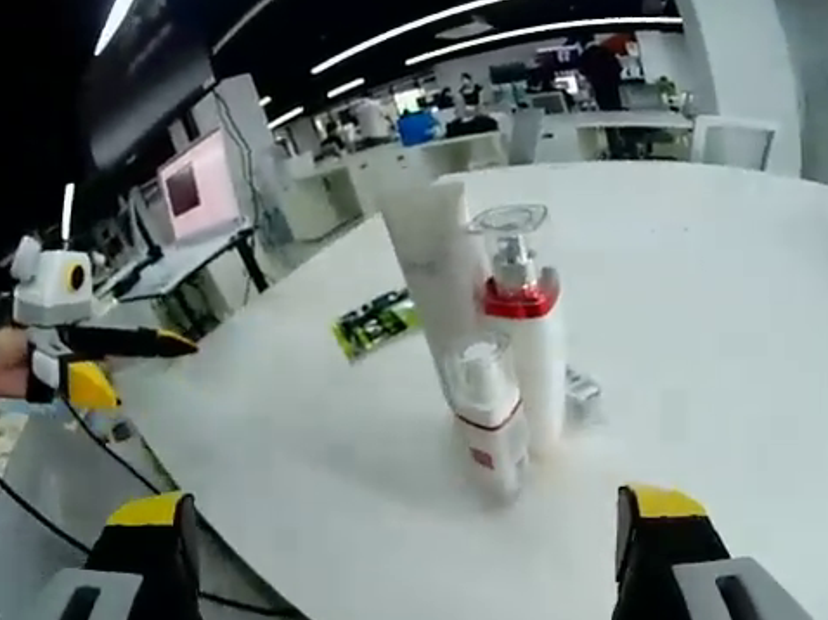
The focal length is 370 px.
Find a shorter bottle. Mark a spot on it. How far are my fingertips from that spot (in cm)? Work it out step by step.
Where the fingertips would meet: pixel (434, 486), depth ≈ 12.8 cm
Shorter bottle: pixel (485, 397), depth ≈ 17.1 cm
Ahead = object depth − fingertip depth = 17.1 − 12.8 = 4.3 cm
Right of the fingertips ≈ 2.8 cm
Down from the fingertips ≈ -2.6 cm
Total distance = √(ahead² + right² + down²) = √(4.3² + 2.8² + (-2.6)²) = 5.8 cm
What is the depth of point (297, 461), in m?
0.31
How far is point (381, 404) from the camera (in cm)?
34.1
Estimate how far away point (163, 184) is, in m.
0.80
